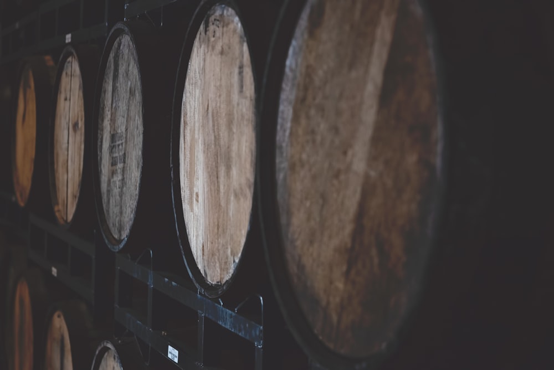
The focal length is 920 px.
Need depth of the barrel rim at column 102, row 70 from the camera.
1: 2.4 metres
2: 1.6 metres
1
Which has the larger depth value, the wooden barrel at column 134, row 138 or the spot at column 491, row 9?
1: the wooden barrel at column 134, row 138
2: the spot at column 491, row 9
1
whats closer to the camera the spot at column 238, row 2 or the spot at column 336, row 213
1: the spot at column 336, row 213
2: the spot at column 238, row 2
1
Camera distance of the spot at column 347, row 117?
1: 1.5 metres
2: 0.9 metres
1
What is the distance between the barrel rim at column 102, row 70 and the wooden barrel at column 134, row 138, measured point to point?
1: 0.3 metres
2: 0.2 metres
1
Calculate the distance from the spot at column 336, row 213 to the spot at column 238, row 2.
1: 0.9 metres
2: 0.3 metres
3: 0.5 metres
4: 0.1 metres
3
